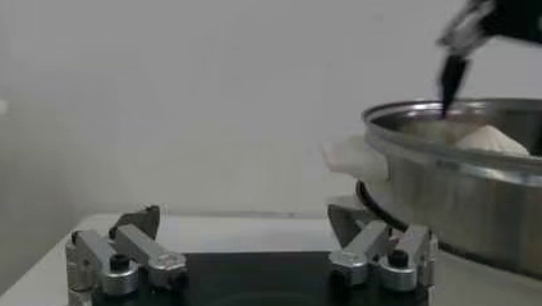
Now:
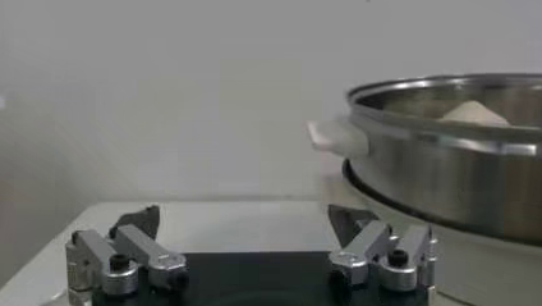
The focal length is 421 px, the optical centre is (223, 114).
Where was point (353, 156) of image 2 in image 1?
[369, 180]
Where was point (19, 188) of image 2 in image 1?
[17, 194]
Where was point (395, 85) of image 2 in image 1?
[413, 106]
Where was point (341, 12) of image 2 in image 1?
[351, 25]
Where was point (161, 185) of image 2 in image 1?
[161, 196]
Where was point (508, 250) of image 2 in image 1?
[533, 287]
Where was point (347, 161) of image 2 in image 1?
[360, 184]
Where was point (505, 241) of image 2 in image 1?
[531, 278]
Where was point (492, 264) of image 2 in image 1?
[515, 301]
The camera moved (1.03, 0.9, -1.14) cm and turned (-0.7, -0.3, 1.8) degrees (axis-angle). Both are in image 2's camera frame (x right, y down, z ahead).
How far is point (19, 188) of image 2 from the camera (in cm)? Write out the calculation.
Match in image 1: (17, 194)
Lens distortion: small
Without the rotation = (17, 194) rotated by (0.7, 0.3, -1.8) degrees = (23, 195)
Shift in y = 195 − 188 = 7 px, too small to triangulate
Depth ≈ 78.3 cm
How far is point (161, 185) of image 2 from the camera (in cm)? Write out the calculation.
Match in image 1: (161, 196)
Lens distortion: small
Without the rotation = (161, 196) rotated by (0.7, 0.3, -1.8) degrees = (166, 192)
Shift in y = 192 − 185 = 7 px, too small to triangulate
Depth ≈ 75.0 cm
